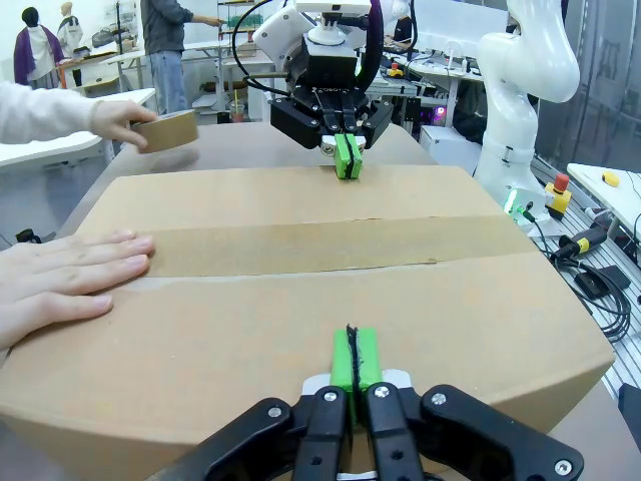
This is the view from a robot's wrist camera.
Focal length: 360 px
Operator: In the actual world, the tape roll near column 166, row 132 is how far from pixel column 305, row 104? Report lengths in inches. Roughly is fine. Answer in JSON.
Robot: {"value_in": 12}
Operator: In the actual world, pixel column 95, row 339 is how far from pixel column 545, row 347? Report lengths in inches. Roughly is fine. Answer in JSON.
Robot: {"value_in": 9}
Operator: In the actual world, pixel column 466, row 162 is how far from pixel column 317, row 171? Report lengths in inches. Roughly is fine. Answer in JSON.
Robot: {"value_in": 74}
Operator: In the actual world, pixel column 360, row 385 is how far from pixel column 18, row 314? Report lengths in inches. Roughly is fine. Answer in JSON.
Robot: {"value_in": 7}
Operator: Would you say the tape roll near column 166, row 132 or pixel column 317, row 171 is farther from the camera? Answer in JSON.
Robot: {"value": "tape roll near column 166, row 132"}
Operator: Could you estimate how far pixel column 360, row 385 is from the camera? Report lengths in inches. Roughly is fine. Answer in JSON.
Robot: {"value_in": 4}
